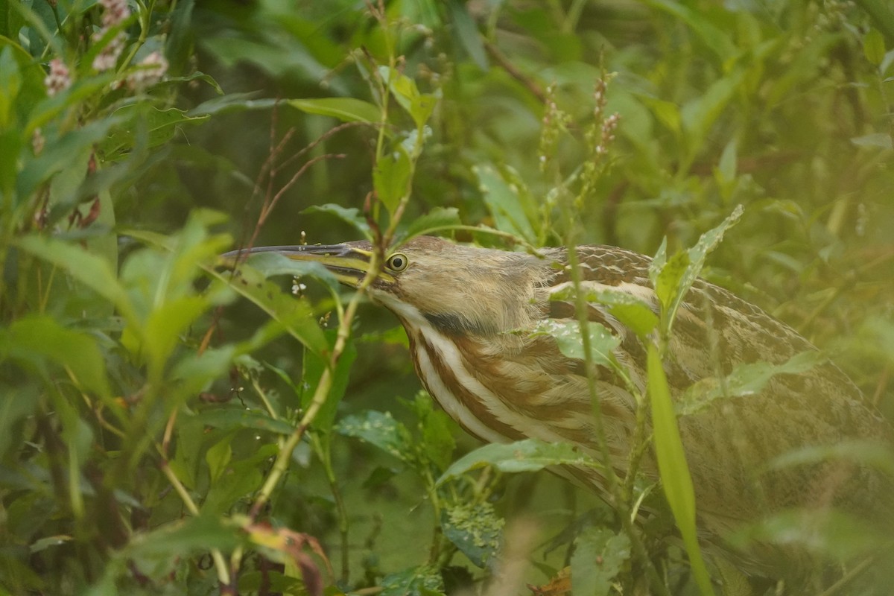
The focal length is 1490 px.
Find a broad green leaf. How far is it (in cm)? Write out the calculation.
Location: (519, 458)
Edge pixels: (439, 478), (598, 462)
Size in pixels = √((598 − 439)² + (478 − 462)²) = 160 px
Real size ≈ 7.5 cm
Distance = focal length × real size ÷ size in pixels = 1490 × 7.5 ÷ 160 = 69.8 cm
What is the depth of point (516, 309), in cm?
90.5
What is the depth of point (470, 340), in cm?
90.7
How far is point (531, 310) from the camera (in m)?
0.905
